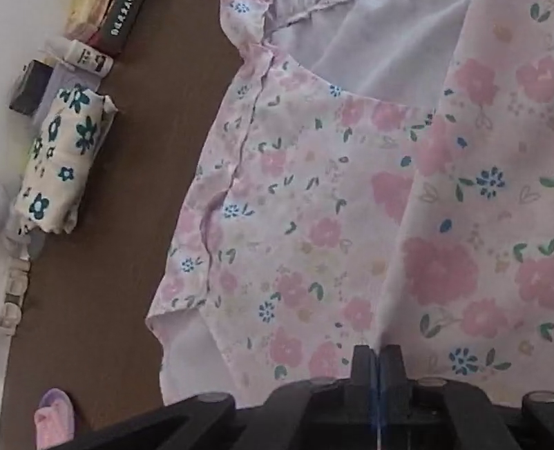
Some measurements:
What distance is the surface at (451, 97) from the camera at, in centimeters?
Looks like 16 centimeters.
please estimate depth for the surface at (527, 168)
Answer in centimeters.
It's 15 centimeters away.
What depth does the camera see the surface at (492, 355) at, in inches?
The camera is 6 inches from the surface at (492, 355).
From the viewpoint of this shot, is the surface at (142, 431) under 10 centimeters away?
Yes.
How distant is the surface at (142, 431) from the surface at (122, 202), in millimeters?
Looks like 371 millimeters.
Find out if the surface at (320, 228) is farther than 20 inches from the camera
No.
